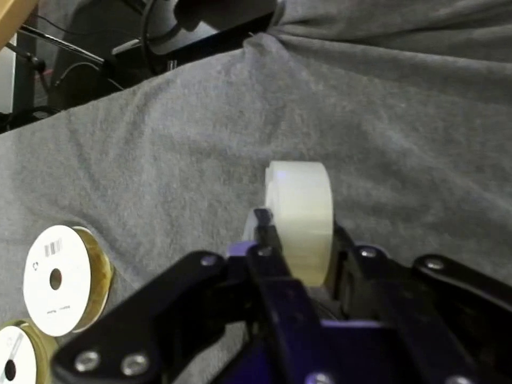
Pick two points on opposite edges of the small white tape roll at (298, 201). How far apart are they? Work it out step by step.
Physical span ≈ 2.2 cm
Edges: (274, 223), (333, 223)
Span in pixels = 333 - 274 = 59 px
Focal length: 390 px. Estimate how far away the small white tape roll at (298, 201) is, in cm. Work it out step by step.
Depth = focal length × physical span / span in pixels = 390 × 2.2 / 59 = 14.5 cm
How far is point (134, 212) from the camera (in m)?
0.359
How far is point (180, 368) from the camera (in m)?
0.111
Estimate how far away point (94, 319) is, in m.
0.364
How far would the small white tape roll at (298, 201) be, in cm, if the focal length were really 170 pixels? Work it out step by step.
Depth = focal length × physical span / span in pixels = 170 × 2.2 / 59 = 6.3 cm
